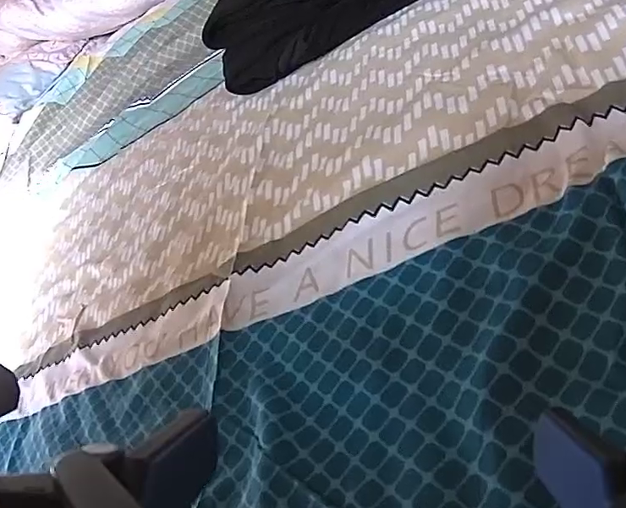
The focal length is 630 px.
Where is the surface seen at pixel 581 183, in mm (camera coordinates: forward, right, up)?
(278, 126, 34)

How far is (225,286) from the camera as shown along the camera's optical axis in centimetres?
40.8

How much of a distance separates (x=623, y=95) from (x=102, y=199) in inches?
21.29

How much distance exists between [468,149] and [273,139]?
0.20m

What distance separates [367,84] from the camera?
18.51 inches

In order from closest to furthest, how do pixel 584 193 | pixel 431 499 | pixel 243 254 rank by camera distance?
pixel 431 499, pixel 584 193, pixel 243 254

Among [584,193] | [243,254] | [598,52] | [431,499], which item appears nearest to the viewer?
[431,499]

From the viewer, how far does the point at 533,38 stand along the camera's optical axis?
1.230ft

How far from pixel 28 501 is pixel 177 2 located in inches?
42.88

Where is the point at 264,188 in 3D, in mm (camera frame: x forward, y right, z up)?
(460, -36, 48)

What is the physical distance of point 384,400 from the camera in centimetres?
27.4

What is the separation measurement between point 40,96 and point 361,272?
1.19 m

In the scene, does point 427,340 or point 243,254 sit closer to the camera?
point 427,340

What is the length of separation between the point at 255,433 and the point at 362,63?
31.9 centimetres

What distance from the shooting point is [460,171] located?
34.2 cm

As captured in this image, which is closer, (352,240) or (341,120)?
(352,240)

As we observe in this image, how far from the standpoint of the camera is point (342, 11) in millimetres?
530

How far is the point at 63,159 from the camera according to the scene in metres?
0.84

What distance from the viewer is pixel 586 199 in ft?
0.87

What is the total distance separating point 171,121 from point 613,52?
48.5 centimetres

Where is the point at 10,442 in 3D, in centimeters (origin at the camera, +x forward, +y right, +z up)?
(47.1, -25.7, -15.4)

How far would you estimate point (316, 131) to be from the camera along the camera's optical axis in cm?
46.6

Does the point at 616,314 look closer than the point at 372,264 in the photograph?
Yes
